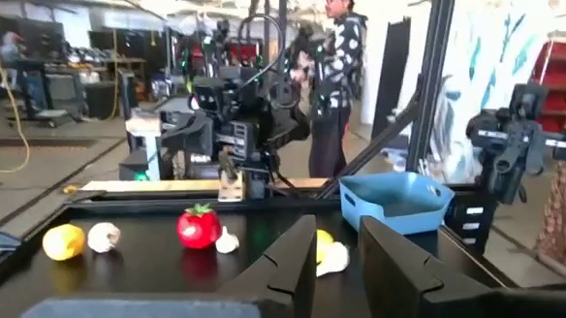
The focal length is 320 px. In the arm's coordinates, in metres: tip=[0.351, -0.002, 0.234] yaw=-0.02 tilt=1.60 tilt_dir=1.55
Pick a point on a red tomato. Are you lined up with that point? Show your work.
Red tomato: at (199, 227)
Where the gripper would land if lowered vertically: below the image
Gap right in the image ≈ -0.182 m
Gap up in the image ≈ 0.345 m
Image right, in the arm's axes = (cos(yaw), sin(yaw)) = (cos(-0.02), sin(-0.02)) = (1.000, -0.020)
Image up, in the arm's axes = (-sin(yaw), cos(yaw)) = (0.020, 1.000)
Move = gap right * image right + gap up * image up = -0.182 * (1.000, -0.020) + 0.345 * (0.020, 1.000) = (-0.175, 0.349) m
New position = tip + move = (0.351, -0.002) + (-0.175, 0.349) = (0.176, 0.347) m
Distance to move = sqrt((-0.175)^2 + 0.349^2) = 0.390 m
Lined up (within 0.02 m)? 0.390 >= 0.02, so no
